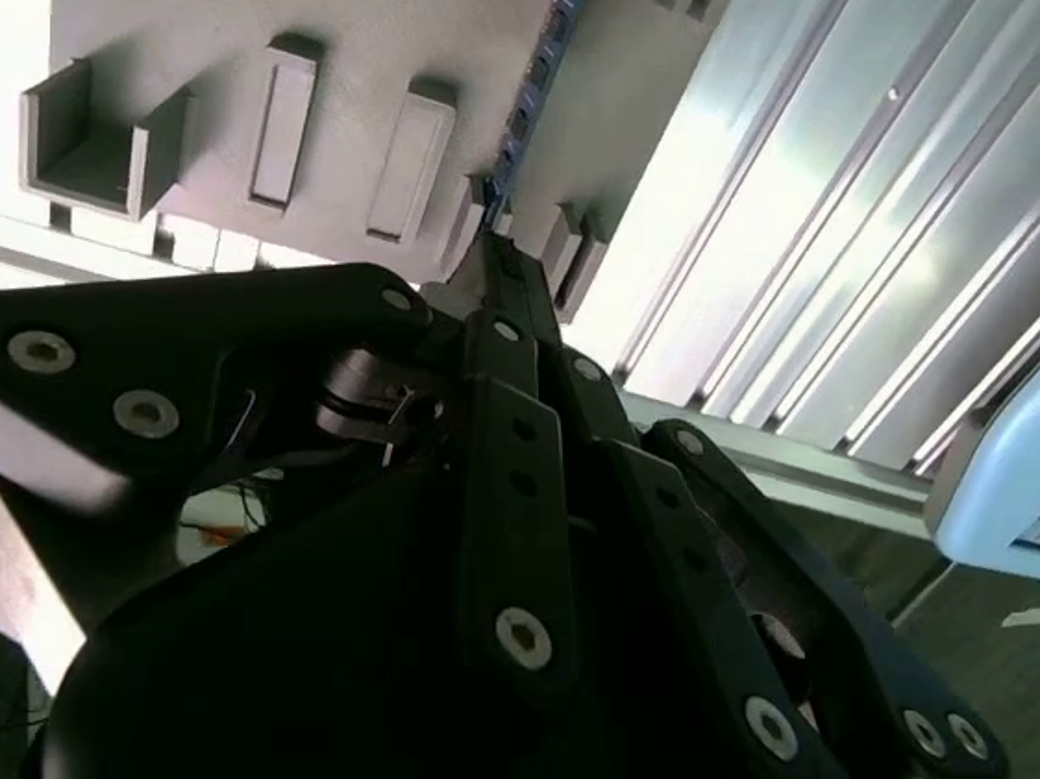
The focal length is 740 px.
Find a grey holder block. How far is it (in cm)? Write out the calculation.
Pixel: (119, 173)
Endpoints: (23, 120), (180, 155)
Size in the image = sqrt((180 - 23)^2 + (155 - 120)^2) = 161 px
Real size: about 4.9 cm
Depth = focal length * real size / size in the image = 740 * 4.9 / 161 = 22.5 cm
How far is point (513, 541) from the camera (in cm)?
7.7
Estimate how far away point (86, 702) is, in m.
0.054
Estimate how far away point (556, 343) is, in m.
0.134
